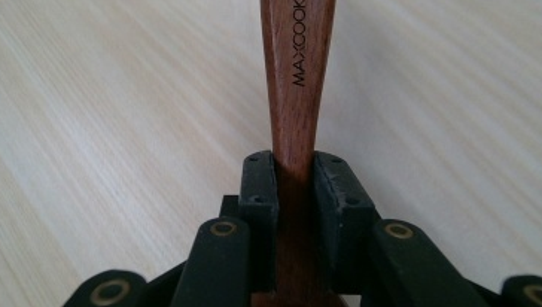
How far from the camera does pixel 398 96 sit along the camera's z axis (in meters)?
0.146

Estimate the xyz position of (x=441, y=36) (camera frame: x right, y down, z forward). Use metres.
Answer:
(0.078, -0.053, 0.150)

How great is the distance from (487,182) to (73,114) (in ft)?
0.621

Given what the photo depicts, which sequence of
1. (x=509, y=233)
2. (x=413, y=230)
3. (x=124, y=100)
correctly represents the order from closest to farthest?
1. (x=413, y=230)
2. (x=509, y=233)
3. (x=124, y=100)

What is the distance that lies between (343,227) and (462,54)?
118 millimetres

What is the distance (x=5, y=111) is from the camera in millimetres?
156

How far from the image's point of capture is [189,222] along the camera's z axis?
0.460 ft

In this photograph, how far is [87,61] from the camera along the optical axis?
15.8cm

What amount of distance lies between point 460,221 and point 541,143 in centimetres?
4.8

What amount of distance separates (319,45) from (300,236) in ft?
0.181

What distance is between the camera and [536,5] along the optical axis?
0.492ft

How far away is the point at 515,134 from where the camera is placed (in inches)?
5.49

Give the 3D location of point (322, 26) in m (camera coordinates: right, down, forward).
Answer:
(0.014, -0.035, 0.088)

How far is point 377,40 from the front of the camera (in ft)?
0.496

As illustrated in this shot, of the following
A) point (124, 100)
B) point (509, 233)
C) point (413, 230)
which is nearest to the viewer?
point (413, 230)

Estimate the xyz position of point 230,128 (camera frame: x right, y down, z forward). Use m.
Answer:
(-0.019, -0.011, 0.147)

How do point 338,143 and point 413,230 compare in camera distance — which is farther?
point 338,143

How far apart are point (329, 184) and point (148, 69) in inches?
4.52

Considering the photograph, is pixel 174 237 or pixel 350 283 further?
pixel 174 237

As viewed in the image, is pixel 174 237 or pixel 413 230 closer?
pixel 413 230

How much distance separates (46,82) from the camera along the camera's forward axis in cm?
15.8

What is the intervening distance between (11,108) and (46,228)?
0.065 metres

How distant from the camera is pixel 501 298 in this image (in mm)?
59
